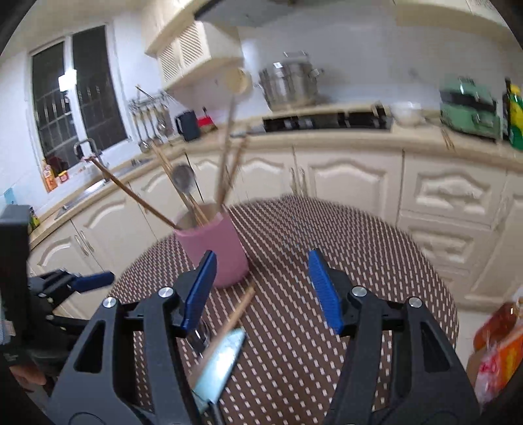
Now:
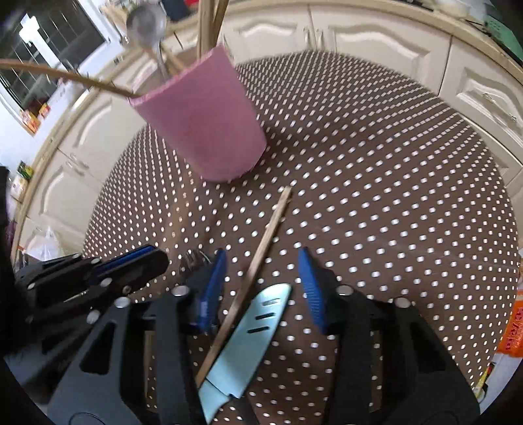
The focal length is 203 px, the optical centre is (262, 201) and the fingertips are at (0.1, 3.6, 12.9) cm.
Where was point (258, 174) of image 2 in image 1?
[241, 285]
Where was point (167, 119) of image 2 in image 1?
[194, 247]
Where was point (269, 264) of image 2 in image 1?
[240, 325]
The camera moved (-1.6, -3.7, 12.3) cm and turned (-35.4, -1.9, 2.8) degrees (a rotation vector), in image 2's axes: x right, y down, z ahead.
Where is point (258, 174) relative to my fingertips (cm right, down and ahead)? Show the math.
In image 1: (241, 285)
Lens distortion: too large to triangulate
Estimated depth ~ 17.9 cm
Right of the camera = (x - centre x) * depth / focal length = (258 - 262) * 17.9 / 203 = -0.4 cm
Down from the camera = (y - centre y) * depth / focal length = (174 - 201) * 17.9 / 203 = -2.4 cm
Offset = (right, down, depth) - fingertips = (-0.4, -2.4, 17.9) - (0.1, 3.6, 12.9) = (-0.5, -6.0, 5.0) cm
Is that point where the fingertips would close? no
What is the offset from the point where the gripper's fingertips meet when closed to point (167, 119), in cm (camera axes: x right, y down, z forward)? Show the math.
In image 1: (194, 247)
Lens distortion: too large to triangulate
Estimated depth ~ 11.3 cm
Right of the camera ~ -6.2 cm
Down from the camera ~ -5.4 cm
Offset = (right, down, depth) - fingertips = (-6.2, -5.4, 11.3) - (0.1, 3.6, 12.9) = (-6.3, -9.0, -1.6) cm
Is that point where the fingertips would close? no
